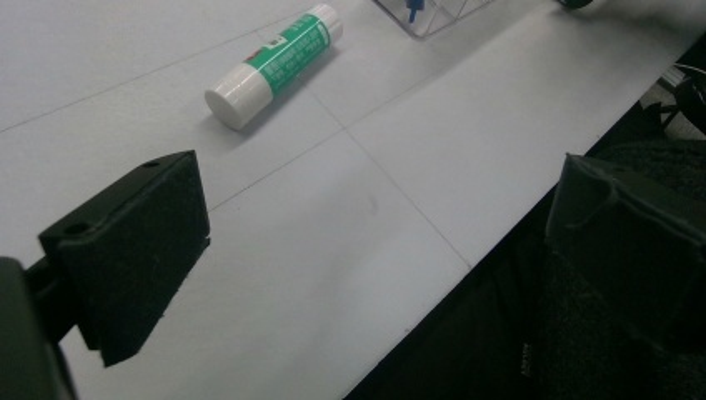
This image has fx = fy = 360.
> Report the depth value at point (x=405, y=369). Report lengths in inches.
8.9 inches
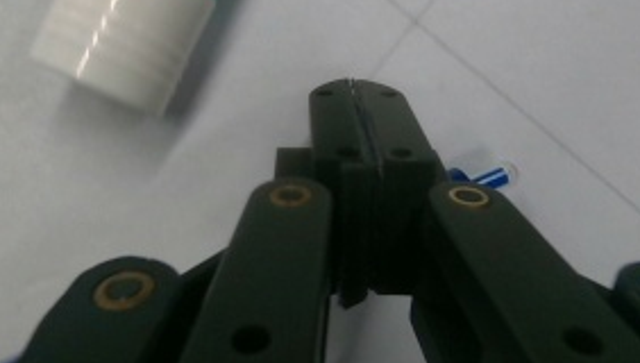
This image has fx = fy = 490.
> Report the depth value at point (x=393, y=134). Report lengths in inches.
3.3 inches
